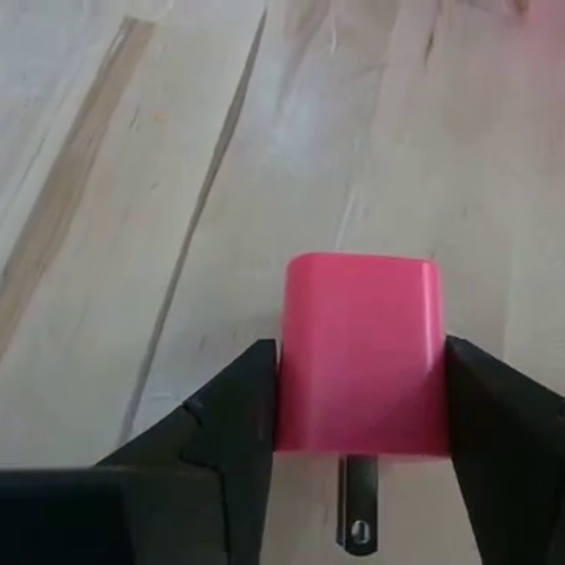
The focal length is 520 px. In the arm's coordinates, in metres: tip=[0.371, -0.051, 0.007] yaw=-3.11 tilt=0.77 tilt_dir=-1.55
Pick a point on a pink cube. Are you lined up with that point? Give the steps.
Pink cube: at (361, 353)
Where the gripper would land if lowered straight down: (369, 371)
Error right in the picture: about -0.003 m
Error up in the picture: about -0.001 m
Picture right, in the arm's axes = (cos(yaw), sin(yaw)) = (cos(-3.11), sin(-3.11)) = (-1.000, -0.032)
Picture up, in the arm's axes = (-sin(yaw), cos(yaw)) = (0.032, -1.000)
Move = error right * picture right + error up * picture up = -0.003 * (-1.000, -0.032) + (-0.001) * (0.032, -1.000) = (0.003, 0.001) m
New position = tip + move = (0.371, -0.051) + (0.003, 0.001) = (0.374, -0.050) m
Distance to move = sqrt(0.003^2 + 0.001^2) = 0.003 m
Lined up (within 0.02 m)? 0.003 < 0.02, so yes
